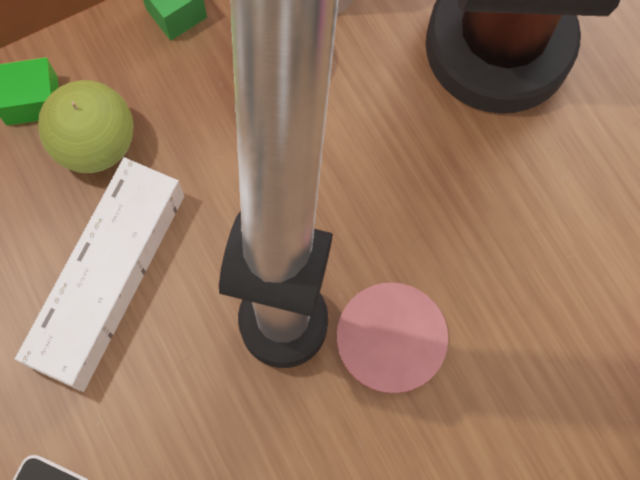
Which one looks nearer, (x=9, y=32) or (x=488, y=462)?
(x=488, y=462)

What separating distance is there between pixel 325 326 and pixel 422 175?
0.536 ft

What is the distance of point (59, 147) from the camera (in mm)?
727

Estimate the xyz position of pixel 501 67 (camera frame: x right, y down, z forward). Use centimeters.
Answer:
(15.2, -14.5, 77.6)

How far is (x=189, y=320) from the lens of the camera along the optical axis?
74.6cm

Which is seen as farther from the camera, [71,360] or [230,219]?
[230,219]

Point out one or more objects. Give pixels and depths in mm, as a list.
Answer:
- block (25,89): 766 mm

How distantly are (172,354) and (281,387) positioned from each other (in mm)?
91

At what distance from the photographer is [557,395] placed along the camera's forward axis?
732mm

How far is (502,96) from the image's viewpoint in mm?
771

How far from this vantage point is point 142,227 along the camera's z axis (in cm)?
72.7

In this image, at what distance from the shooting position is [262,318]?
64.0cm

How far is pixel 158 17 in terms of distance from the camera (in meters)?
0.800

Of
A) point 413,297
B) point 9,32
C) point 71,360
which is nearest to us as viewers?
point 71,360

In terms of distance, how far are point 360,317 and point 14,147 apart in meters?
0.327

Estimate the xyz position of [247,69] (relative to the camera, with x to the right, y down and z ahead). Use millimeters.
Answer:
(-29, -67, 364)

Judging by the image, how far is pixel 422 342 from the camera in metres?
0.739

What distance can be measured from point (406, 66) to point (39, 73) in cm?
31.3
